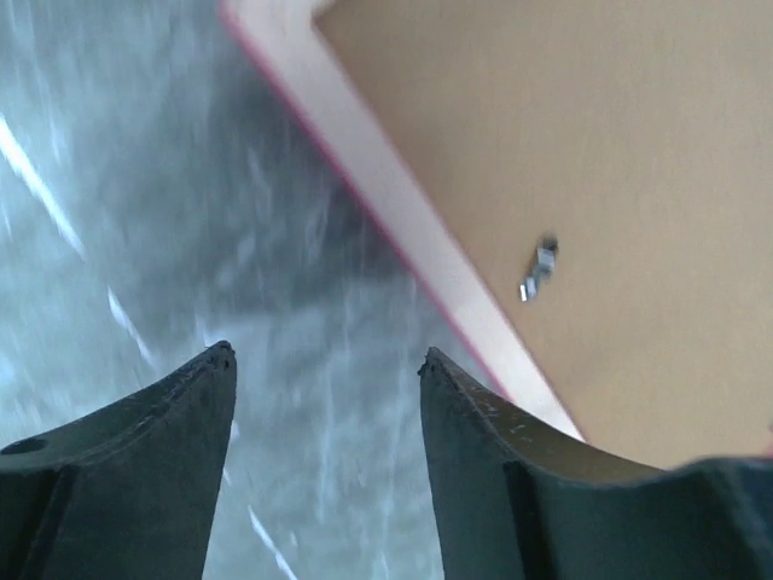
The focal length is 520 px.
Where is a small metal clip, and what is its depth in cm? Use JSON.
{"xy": [541, 268], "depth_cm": 18.4}
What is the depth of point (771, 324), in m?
0.234
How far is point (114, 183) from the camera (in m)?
0.139
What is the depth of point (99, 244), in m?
0.143
